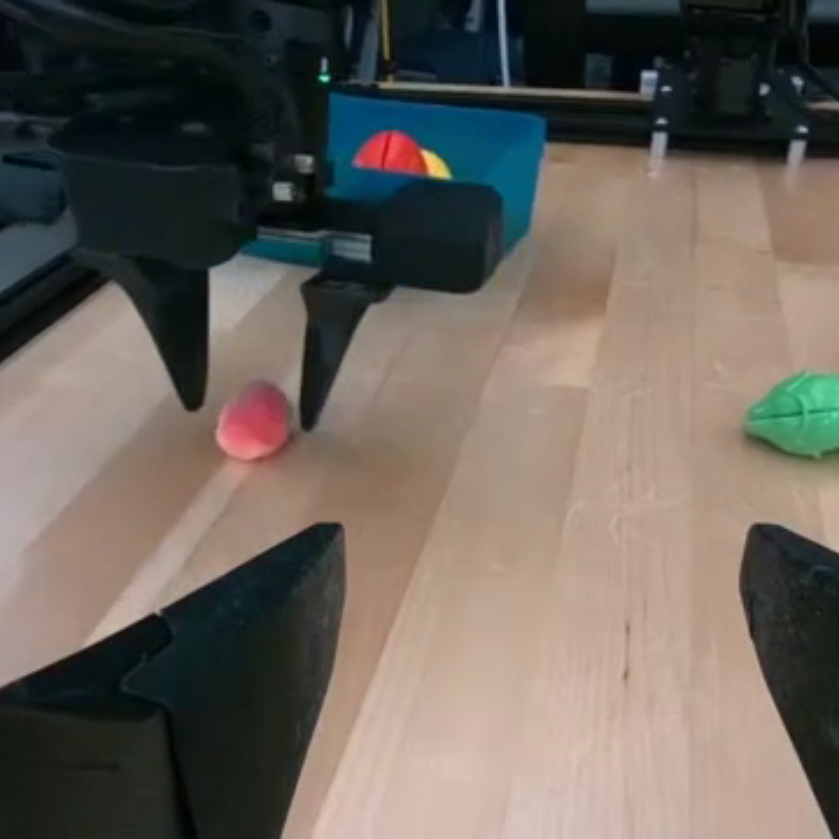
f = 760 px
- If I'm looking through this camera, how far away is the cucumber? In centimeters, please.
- Its depth is about 29.3 centimetres.
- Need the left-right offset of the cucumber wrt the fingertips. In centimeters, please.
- Just about 12.5 centimetres right.
